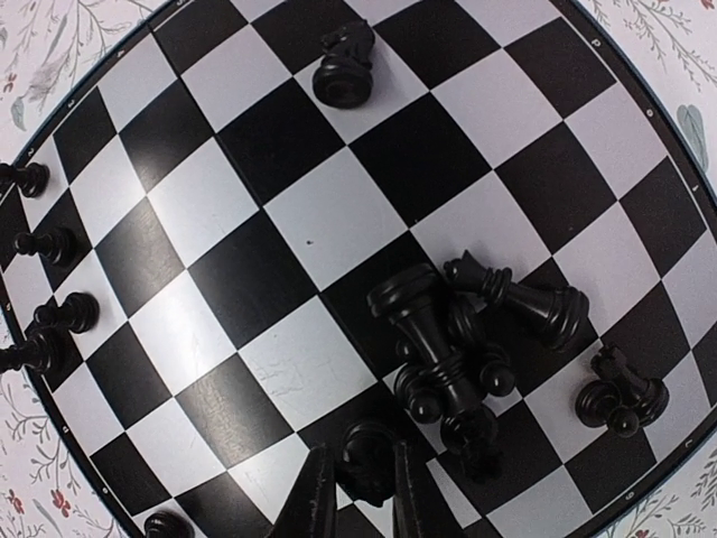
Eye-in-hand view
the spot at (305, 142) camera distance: 113 mm
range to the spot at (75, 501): 141 mm
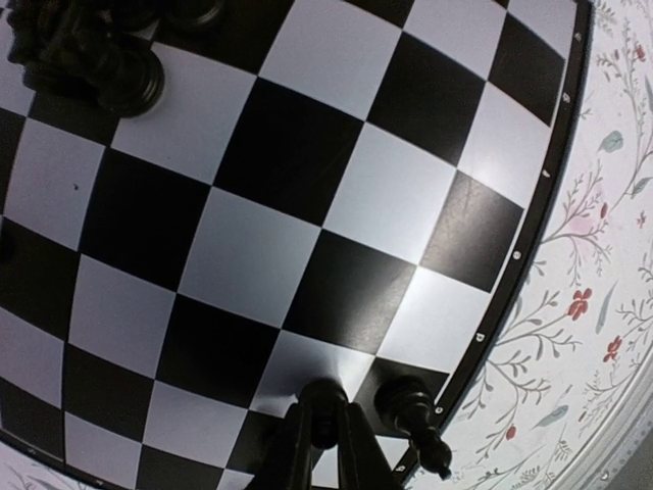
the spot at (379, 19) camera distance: 86 mm
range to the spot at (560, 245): 132 mm
